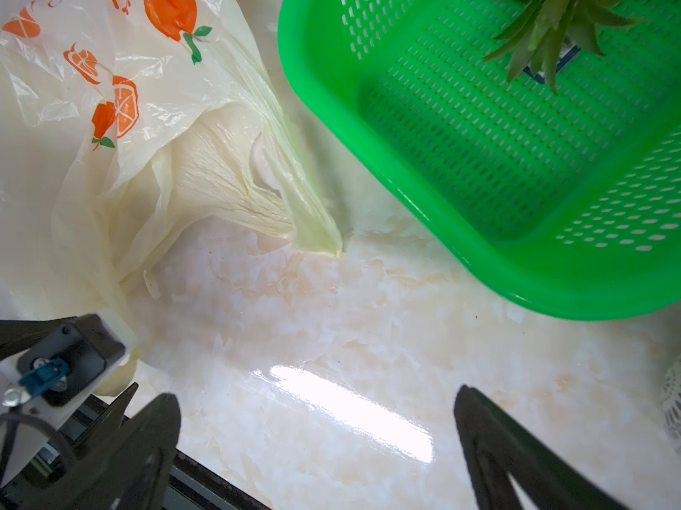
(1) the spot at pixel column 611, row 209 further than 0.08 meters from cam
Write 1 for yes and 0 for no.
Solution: 1
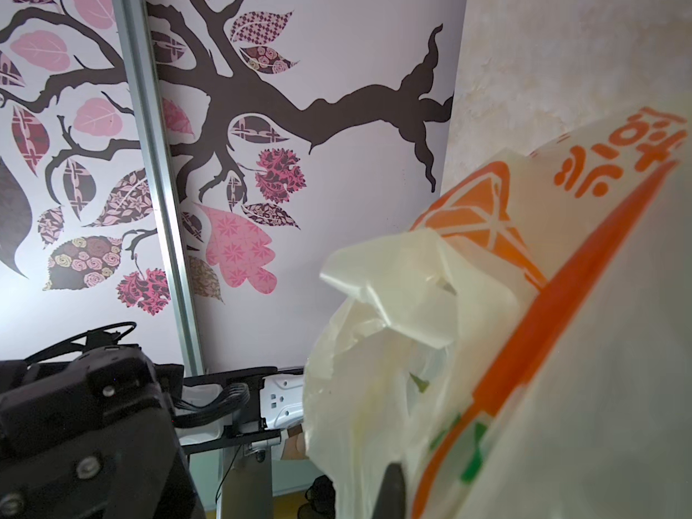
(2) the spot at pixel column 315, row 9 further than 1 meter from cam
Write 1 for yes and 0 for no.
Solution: 0
